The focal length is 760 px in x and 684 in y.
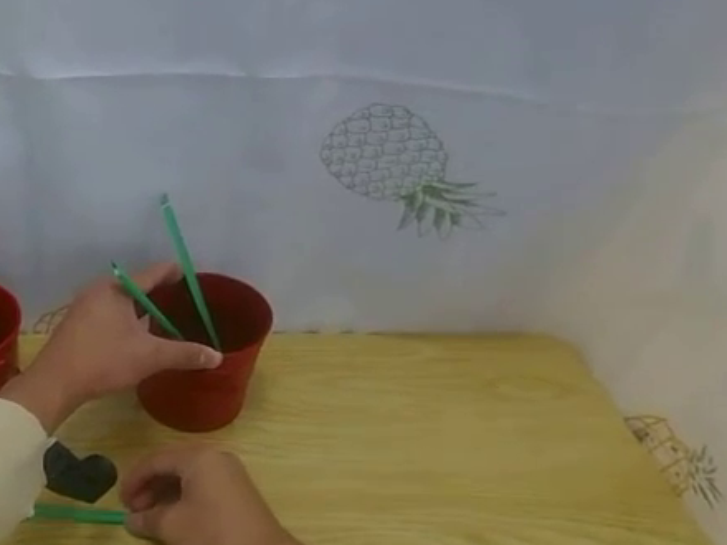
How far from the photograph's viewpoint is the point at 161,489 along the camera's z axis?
1.775 feet

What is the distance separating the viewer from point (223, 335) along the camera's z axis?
620mm

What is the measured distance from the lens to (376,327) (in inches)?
30.90

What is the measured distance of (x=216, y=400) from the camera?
597 millimetres

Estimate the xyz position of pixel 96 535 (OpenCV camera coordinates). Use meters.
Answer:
(-0.187, 0.216, 0.525)

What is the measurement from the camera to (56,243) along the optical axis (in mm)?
585

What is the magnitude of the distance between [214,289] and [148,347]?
12.3 cm

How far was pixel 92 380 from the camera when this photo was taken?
45.3 centimetres

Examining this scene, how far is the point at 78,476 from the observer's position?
1.448 feet

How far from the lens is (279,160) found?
0.616m

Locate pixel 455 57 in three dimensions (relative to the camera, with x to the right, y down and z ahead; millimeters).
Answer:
(57, -162, 574)

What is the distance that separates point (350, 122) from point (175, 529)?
0.351 m

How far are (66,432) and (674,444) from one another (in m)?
0.493

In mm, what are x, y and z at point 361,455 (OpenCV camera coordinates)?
(-1, 168, 657)

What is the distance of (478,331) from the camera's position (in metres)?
0.802
